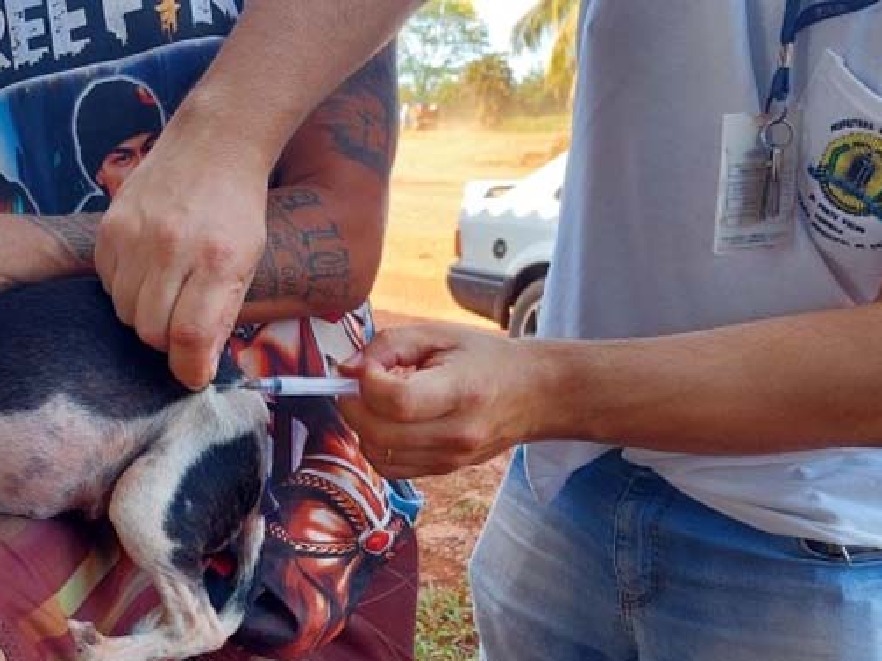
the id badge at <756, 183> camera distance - 97.2 cm.
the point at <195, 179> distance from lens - 90.2 cm.
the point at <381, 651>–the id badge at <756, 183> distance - 41.0 cm.
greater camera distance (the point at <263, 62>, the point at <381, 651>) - The point at <381, 651>.
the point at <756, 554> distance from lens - 102.3 cm.
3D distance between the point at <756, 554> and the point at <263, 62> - 46.3 cm.
